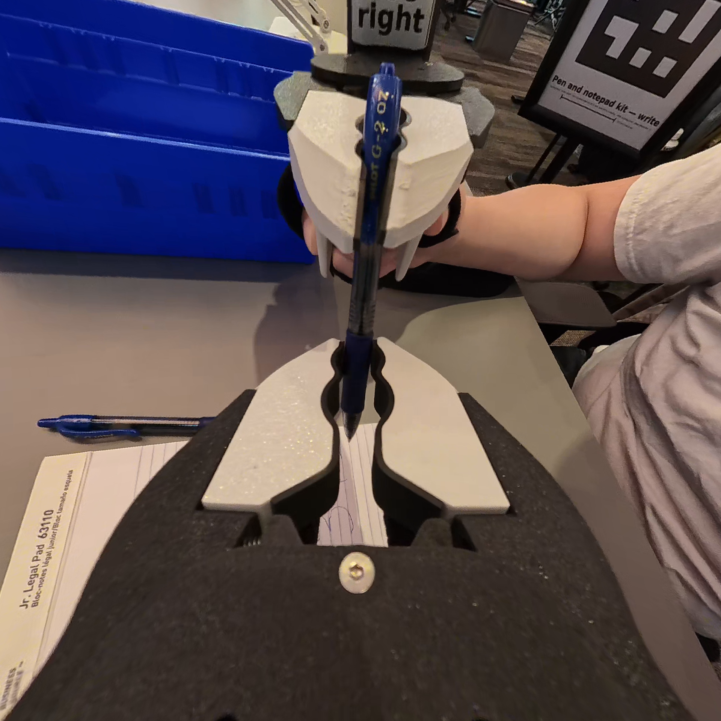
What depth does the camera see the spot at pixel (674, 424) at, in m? 0.268 meters
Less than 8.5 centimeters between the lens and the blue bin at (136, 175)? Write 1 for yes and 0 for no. 0
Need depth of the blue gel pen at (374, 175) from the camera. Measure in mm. 89 millimeters
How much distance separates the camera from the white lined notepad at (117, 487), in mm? 175 millimeters
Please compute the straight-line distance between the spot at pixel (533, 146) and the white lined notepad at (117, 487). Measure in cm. 305.0 centimeters
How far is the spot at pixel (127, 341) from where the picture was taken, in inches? 8.6 inches
